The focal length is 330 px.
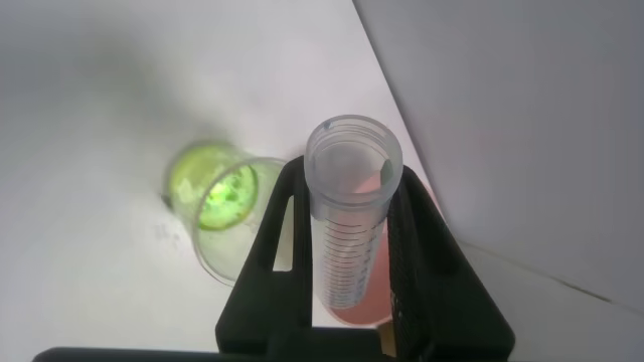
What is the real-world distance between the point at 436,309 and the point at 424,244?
0.021 m

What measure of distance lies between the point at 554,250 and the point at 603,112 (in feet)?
0.603

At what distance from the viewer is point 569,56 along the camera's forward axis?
0.212 m

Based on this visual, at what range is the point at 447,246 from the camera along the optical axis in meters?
0.086

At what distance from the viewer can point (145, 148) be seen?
0.795 feet

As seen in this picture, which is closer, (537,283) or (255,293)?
(255,293)

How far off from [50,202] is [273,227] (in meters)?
0.207

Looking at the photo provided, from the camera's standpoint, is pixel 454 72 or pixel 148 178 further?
pixel 454 72

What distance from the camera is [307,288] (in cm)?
7.9

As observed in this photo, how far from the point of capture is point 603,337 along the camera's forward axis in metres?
0.368

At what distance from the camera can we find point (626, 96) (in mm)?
202

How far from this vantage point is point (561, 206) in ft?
0.977

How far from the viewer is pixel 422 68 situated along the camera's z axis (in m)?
0.311

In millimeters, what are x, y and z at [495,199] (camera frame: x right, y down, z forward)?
(194, 17, 359)

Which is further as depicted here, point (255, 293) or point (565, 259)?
point (565, 259)

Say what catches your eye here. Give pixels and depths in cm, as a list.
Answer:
- emptied test tube (350, 217): 10.9 cm

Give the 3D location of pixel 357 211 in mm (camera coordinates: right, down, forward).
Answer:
(12, 9, 107)

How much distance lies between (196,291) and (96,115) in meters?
0.163
